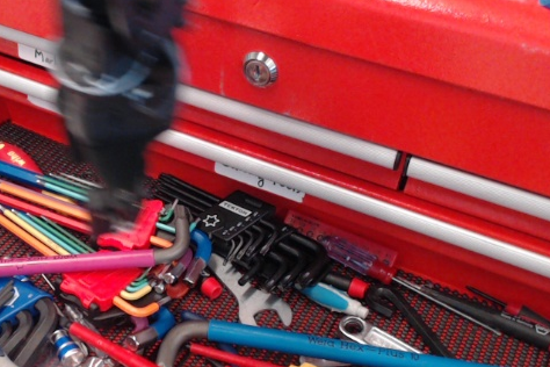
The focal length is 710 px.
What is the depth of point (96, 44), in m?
0.261
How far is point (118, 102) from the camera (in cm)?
29.7
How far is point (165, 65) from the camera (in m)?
0.289
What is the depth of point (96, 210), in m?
0.324
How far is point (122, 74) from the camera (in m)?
0.282
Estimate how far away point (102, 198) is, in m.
0.325
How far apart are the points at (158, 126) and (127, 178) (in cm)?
2.9
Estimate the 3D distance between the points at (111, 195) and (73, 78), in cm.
6.3
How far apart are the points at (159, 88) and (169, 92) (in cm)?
0.6
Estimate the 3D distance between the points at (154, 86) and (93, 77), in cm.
2.8
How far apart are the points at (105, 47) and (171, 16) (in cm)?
2.8
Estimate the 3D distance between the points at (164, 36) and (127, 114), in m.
0.045
